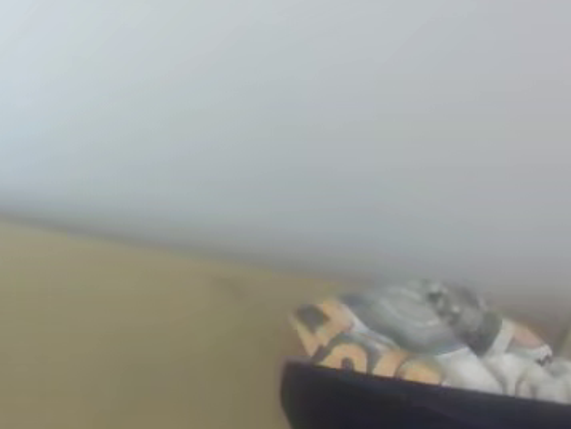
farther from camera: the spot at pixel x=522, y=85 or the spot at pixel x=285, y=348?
The spot at pixel x=522, y=85.
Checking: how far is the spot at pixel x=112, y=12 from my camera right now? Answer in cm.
Approx. 61.0 centimetres.
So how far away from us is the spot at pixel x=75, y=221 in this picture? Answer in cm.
Approx. 72.5 centimetres.
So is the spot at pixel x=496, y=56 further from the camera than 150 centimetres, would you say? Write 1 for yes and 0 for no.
0
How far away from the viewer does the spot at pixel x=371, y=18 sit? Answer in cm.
Approx. 62.4 centimetres.
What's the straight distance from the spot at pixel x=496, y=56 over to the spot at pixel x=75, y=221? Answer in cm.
Approx. 60.9 centimetres.
